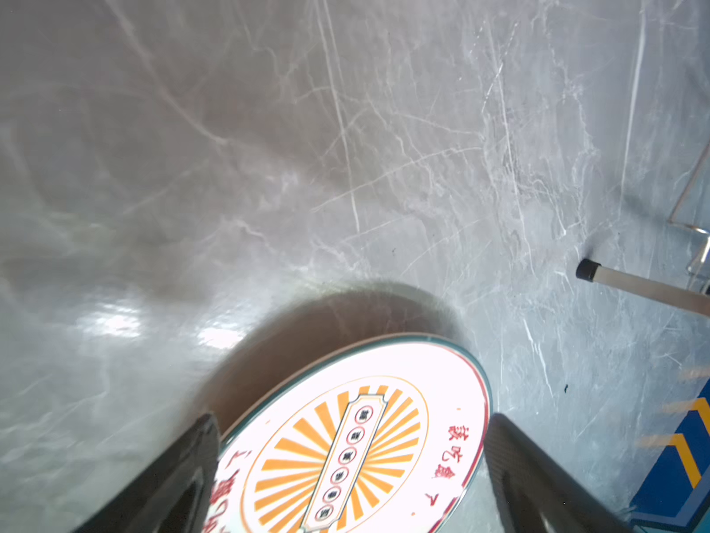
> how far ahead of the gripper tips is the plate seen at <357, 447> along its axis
2.3 in
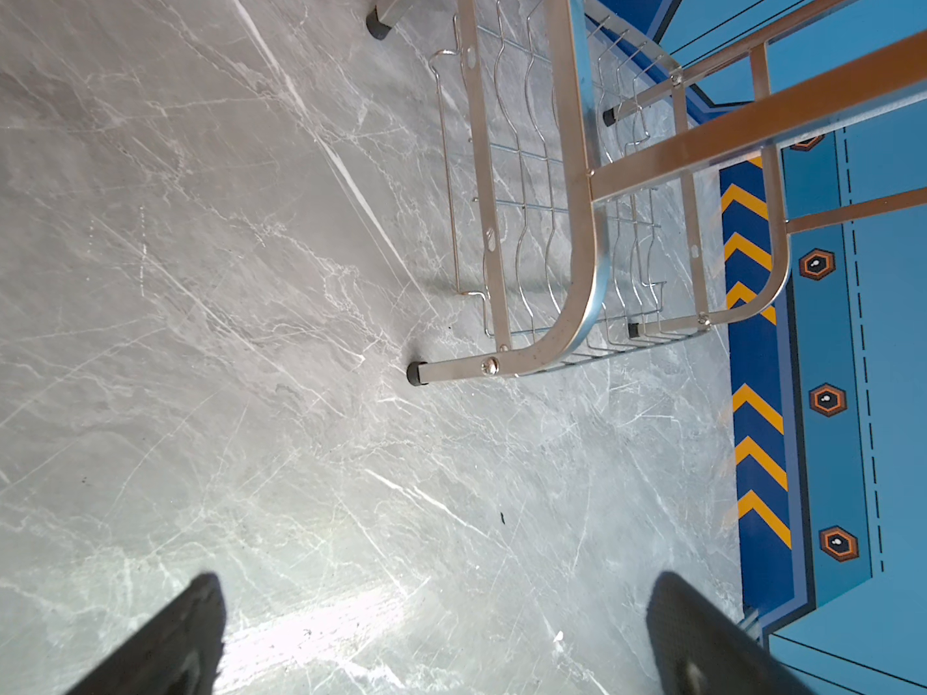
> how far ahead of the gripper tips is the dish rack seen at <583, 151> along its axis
5.5 in
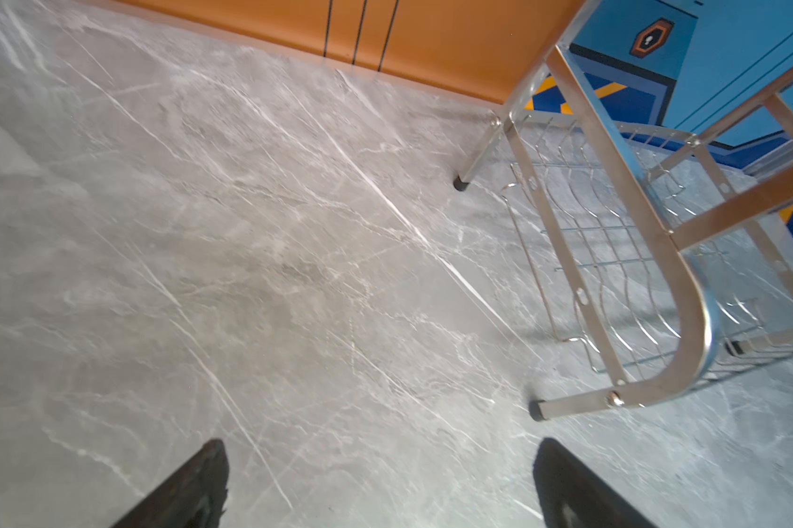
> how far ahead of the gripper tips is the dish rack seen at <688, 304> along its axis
3.0 in
